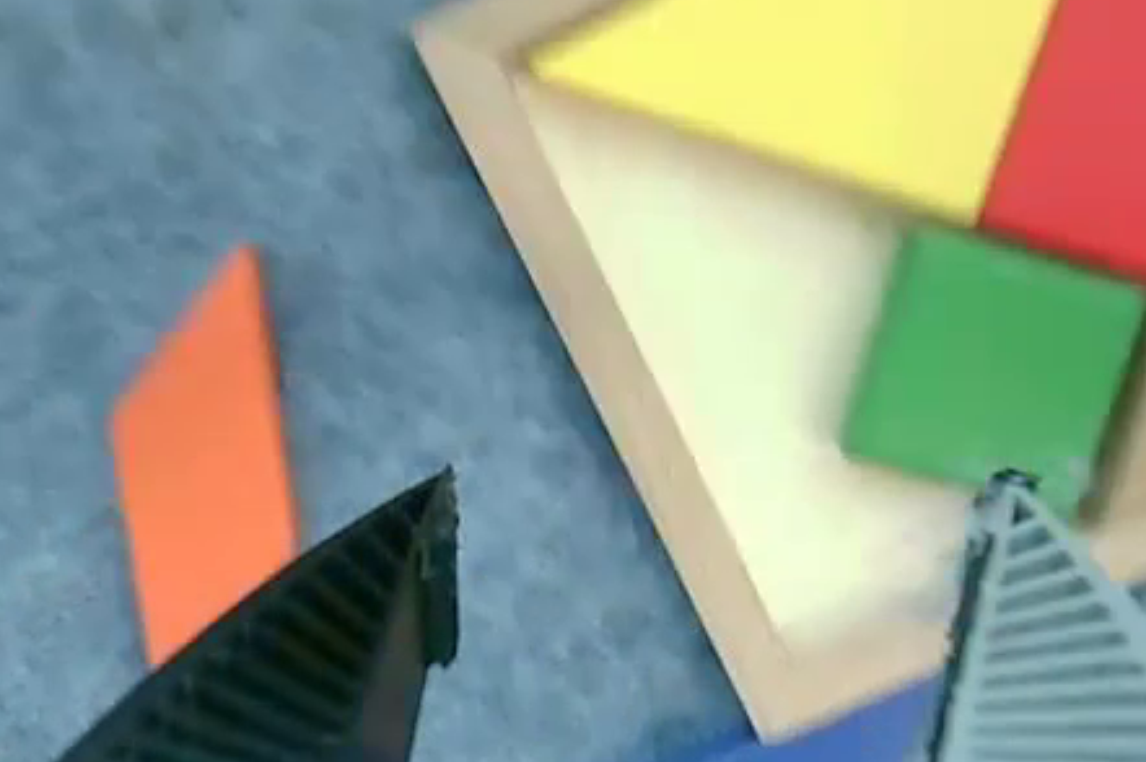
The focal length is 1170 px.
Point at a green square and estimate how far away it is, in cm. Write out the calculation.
Location: (999, 351)
Edges: (874, 333), (1112, 407)
Size in the image = √((1112 - 874)² + (407 - 333)²) = 249 px
True size ≈ 3.7 cm
Depth = focal length · true size / size in the image = 1170 · 3.7 / 249 = 17.4 cm
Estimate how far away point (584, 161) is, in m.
0.182
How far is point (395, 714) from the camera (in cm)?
10.6
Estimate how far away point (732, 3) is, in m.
0.174
